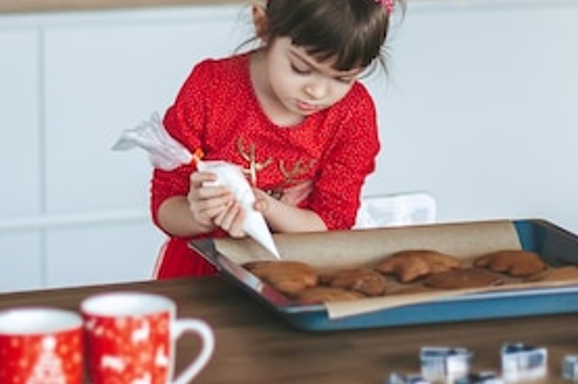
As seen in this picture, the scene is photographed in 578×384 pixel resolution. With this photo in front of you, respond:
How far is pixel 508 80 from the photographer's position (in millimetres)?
3871

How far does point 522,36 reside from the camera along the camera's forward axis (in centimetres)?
387

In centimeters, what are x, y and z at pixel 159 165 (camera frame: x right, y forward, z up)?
(-15, 227, 3)

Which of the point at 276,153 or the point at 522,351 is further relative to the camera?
the point at 276,153

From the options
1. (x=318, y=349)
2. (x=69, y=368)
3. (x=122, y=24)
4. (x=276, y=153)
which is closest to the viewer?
(x=69, y=368)

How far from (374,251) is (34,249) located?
5.52 feet

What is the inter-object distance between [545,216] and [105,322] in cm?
253

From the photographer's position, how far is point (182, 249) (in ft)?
7.97

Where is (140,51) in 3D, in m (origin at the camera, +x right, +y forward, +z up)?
(-0.28, 3.62, 0.26)

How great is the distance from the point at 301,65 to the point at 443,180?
159 cm

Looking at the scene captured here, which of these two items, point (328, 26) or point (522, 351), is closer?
point (522, 351)

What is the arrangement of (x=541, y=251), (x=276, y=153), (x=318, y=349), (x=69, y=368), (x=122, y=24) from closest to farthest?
(x=69, y=368) → (x=318, y=349) → (x=541, y=251) → (x=276, y=153) → (x=122, y=24)

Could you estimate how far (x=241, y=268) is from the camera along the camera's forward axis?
6.37 feet

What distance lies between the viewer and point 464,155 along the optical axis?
387 cm

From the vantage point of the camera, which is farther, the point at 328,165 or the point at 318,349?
the point at 328,165

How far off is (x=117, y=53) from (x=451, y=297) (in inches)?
74.1

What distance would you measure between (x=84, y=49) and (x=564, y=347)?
1.97 metres

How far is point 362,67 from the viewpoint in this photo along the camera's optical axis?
2255 mm

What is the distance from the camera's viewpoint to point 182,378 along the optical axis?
1552 mm

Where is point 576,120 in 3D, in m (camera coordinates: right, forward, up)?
(0.59, 3.95, 0.15)

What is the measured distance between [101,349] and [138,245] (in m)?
2.20

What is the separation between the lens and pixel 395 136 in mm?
3810

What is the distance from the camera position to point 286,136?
2.51 meters
